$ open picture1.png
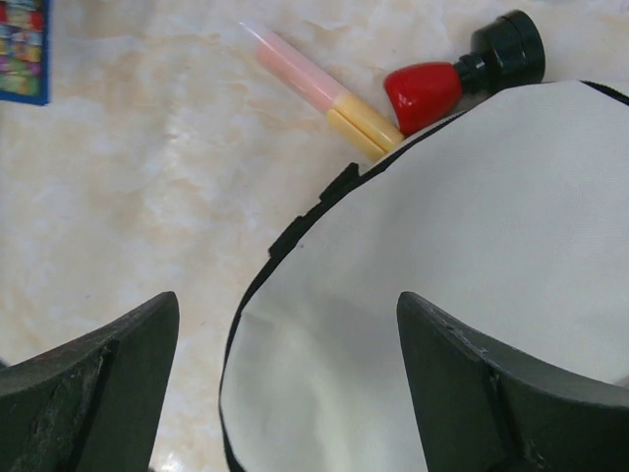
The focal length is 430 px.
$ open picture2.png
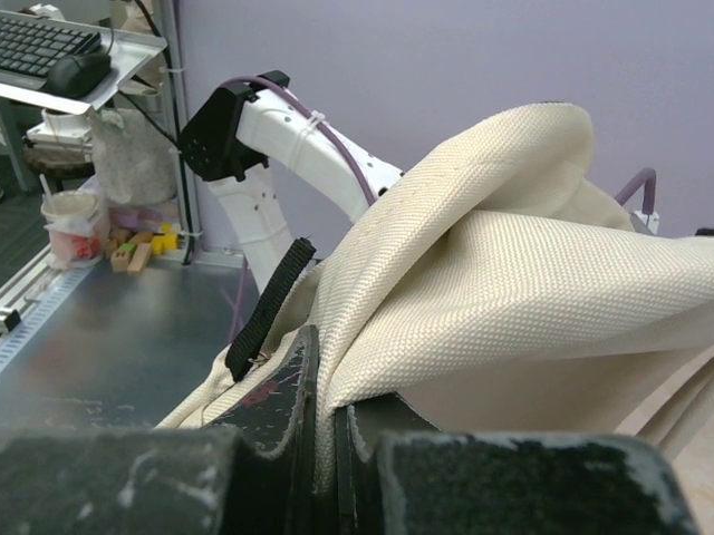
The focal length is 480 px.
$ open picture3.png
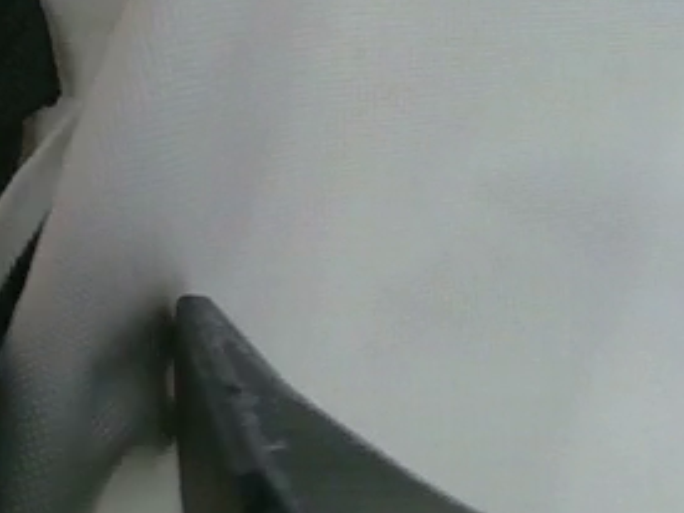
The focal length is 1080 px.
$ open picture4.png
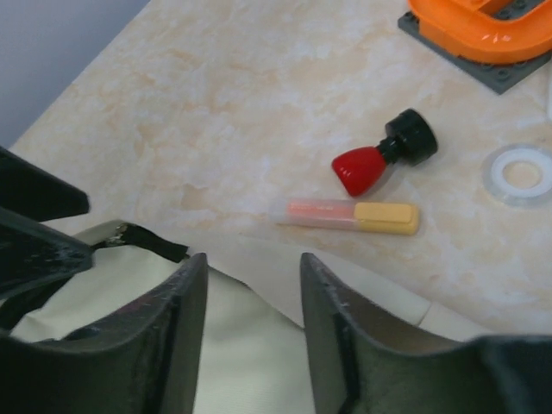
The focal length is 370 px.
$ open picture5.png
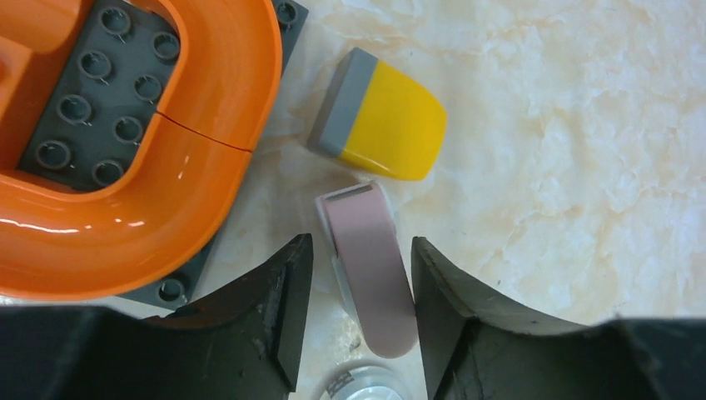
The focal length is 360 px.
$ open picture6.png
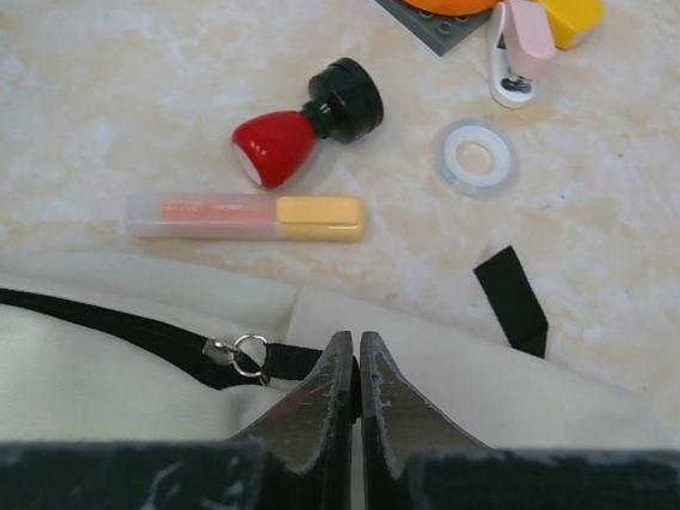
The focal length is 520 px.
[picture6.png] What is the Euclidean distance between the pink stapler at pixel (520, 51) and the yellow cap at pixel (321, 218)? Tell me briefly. Somewhere around 15.0 cm.
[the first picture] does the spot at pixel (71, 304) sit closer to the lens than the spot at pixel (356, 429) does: no
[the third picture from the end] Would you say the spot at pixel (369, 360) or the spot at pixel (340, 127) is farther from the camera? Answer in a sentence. The spot at pixel (340, 127) is further.
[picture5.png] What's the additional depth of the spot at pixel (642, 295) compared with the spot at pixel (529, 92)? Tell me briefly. 4.5 cm more distance.
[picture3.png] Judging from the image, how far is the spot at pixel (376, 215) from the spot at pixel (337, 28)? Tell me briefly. 3.2 cm or so.
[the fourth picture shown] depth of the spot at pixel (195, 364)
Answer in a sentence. It's roughly 11.8 cm from the lens.
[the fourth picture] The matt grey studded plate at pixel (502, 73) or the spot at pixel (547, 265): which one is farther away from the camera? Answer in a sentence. The matt grey studded plate at pixel (502, 73) is deeper.
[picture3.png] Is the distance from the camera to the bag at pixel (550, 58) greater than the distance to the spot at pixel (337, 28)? yes
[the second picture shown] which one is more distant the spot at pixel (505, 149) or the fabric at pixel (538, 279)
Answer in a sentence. The spot at pixel (505, 149) is further.
